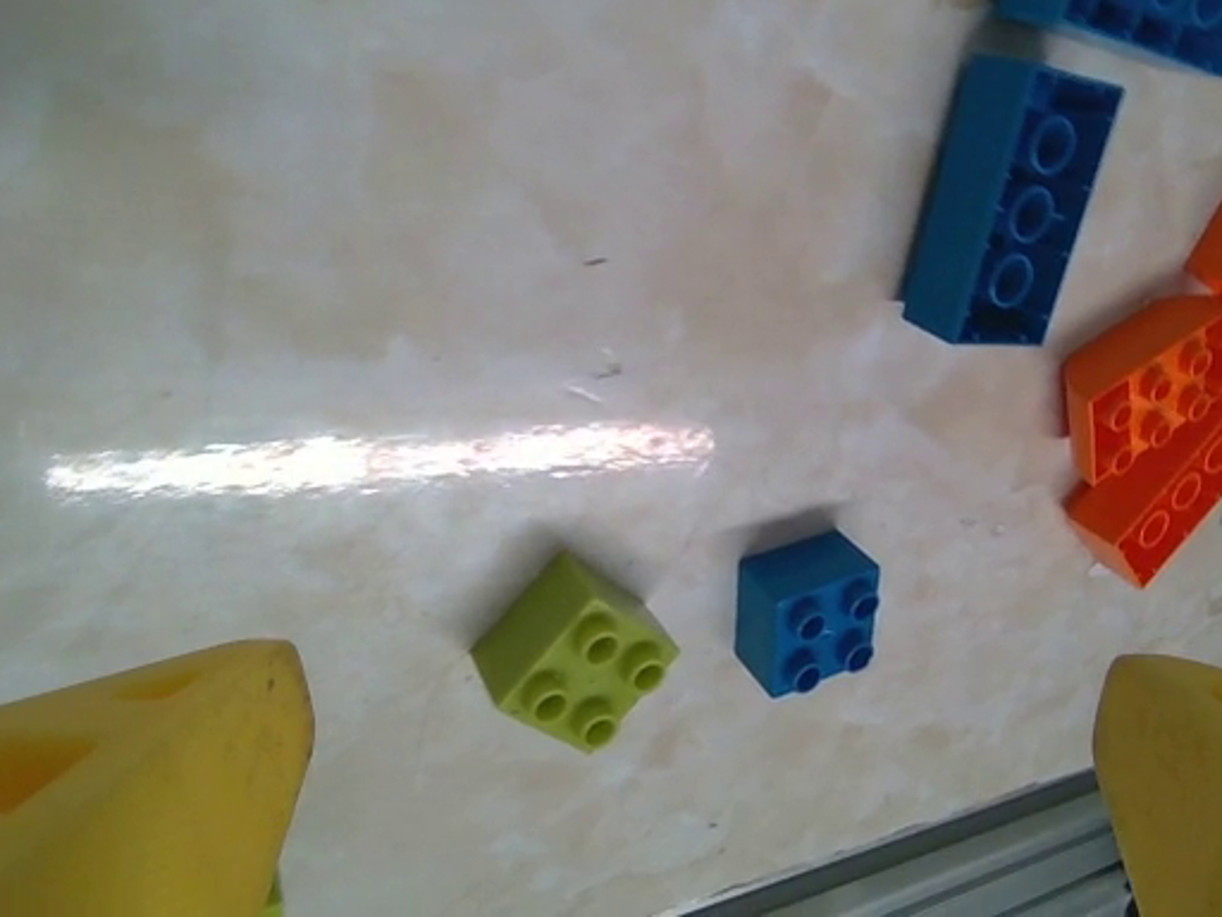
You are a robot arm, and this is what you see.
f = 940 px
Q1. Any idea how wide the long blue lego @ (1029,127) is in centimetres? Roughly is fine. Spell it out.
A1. four centimetres

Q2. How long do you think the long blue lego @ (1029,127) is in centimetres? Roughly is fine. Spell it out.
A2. six centimetres

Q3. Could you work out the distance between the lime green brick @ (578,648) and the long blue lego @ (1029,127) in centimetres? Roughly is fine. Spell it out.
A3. fifteen centimetres

